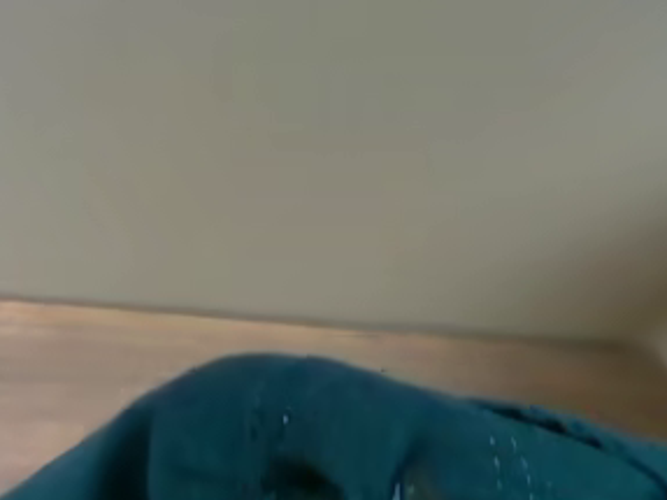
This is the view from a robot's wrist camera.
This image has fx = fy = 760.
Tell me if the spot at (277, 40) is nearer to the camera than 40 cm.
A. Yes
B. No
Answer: B. No
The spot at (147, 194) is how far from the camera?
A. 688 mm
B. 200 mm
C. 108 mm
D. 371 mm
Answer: A. 688 mm
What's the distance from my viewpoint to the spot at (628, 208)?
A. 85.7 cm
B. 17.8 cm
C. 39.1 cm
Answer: A. 85.7 cm
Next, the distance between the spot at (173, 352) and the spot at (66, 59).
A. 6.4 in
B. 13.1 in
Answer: B. 13.1 in
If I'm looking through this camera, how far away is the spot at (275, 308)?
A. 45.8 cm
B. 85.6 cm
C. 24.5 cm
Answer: B. 85.6 cm
